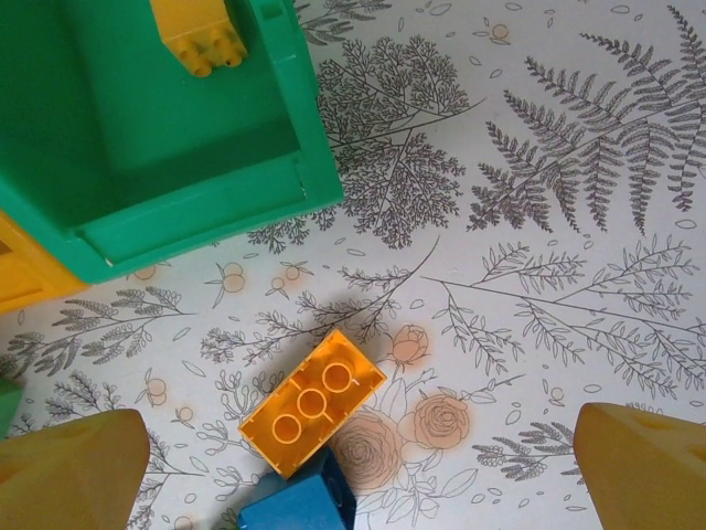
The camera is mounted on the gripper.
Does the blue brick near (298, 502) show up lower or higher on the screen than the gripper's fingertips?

lower

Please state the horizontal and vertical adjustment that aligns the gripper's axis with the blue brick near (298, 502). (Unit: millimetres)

left: 25mm; down: 94mm

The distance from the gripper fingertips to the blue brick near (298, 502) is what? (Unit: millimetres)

about 109mm

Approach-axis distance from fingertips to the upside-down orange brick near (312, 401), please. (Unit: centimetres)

about 8.1cm

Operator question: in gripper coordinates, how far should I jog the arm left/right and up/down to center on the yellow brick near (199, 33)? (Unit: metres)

left: 0.070m; up: 0.084m

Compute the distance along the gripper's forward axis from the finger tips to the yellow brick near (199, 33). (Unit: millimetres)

about 146mm

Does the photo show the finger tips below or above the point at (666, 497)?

above

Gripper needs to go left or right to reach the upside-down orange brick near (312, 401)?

left

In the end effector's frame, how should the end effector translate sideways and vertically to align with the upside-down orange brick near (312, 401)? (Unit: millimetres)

left: 20mm; down: 67mm

